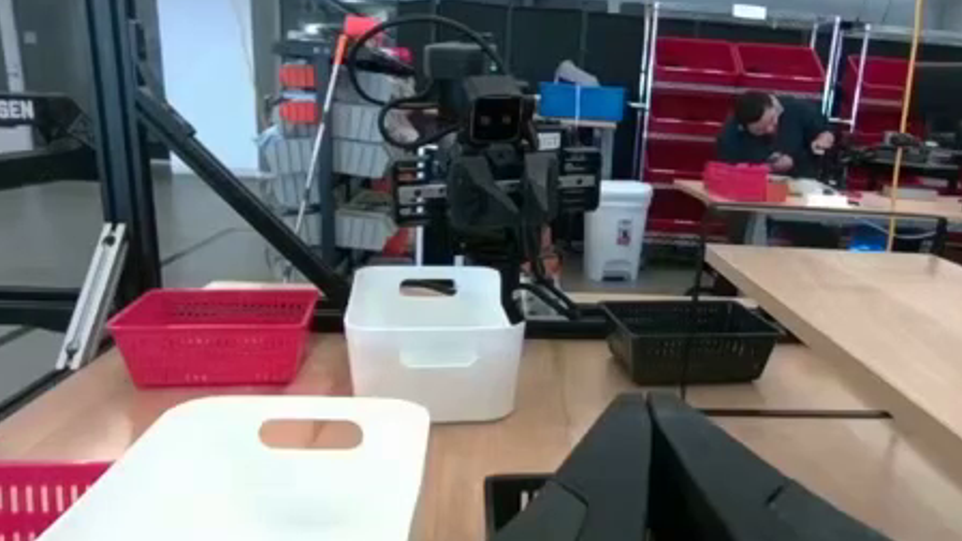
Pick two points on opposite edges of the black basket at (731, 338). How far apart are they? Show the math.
Physical span: about 15.5 cm
Opposite edges: (610, 342), (776, 342)
Apparent span = 776 - 610 = 166 px
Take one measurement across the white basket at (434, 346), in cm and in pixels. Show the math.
Physical span: about 12.6 cm
Opposite edges: (348, 344), (520, 344)
Apparent span = 520 - 348 = 172 px
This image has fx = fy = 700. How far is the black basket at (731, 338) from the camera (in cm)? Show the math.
Depth = focal length * physical span / apparent span = 700 * 15.5 / 166 = 65.4 cm
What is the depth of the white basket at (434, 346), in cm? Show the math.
Depth = focal length * physical span / apparent span = 700 * 12.6 / 172 = 51.3 cm
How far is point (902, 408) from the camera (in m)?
0.274
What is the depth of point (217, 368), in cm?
57.8
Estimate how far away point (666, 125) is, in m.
4.114
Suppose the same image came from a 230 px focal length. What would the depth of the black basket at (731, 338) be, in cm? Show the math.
Depth = focal length * physical span / apparent span = 230 * 15.5 / 166 = 21.5 cm
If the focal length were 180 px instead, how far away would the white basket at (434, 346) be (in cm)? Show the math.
Depth = focal length * physical span / apparent span = 180 * 12.6 / 172 = 13.2 cm
